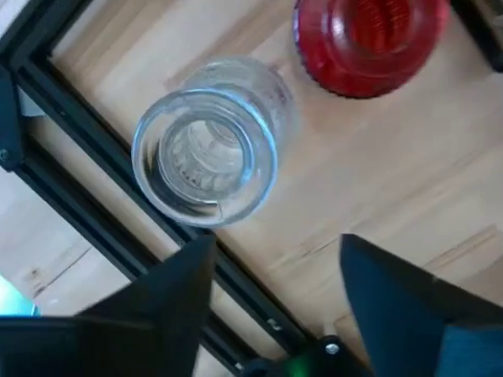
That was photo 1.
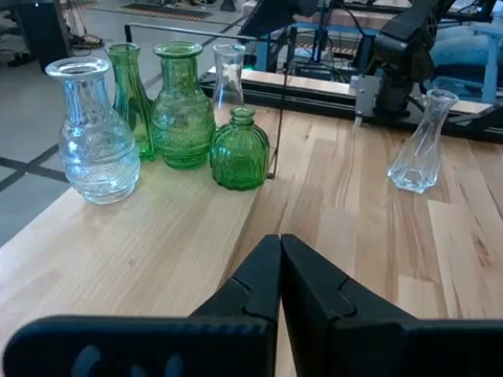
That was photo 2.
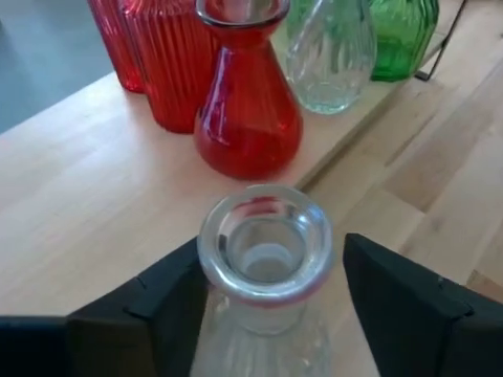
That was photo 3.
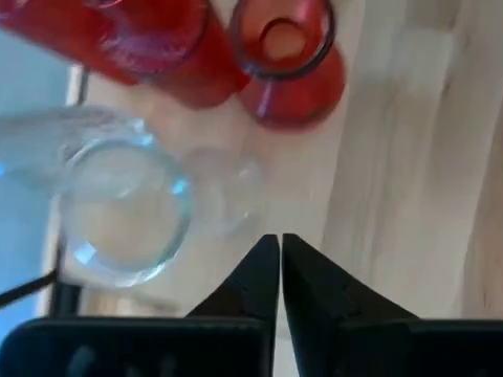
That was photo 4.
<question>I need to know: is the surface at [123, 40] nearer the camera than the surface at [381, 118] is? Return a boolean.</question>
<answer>true</answer>
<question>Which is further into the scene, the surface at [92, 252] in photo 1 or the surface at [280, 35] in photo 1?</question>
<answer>the surface at [92, 252] in photo 1</answer>
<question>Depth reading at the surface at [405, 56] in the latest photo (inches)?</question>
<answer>10.4 inches</answer>
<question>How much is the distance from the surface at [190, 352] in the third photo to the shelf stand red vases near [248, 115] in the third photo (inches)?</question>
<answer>5.0 inches</answer>
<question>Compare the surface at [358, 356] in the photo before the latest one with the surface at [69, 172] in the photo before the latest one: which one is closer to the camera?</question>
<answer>the surface at [358, 356] in the photo before the latest one</answer>
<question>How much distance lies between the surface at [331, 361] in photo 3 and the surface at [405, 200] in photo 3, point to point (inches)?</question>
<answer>5.3 inches</answer>
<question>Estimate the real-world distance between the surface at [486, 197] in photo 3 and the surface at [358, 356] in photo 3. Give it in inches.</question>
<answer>6.5 inches</answer>
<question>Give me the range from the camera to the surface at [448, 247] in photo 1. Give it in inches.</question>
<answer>10.4 inches</answer>
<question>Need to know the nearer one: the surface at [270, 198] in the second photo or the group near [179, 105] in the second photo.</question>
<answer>the group near [179, 105] in the second photo</answer>
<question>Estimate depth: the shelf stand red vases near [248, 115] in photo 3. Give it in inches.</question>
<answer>7.1 inches</answer>
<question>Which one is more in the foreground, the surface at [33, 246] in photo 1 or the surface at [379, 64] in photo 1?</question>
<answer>the surface at [379, 64] in photo 1</answer>
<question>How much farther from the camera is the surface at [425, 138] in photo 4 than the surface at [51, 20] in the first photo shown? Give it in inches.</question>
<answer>1.9 inches</answer>
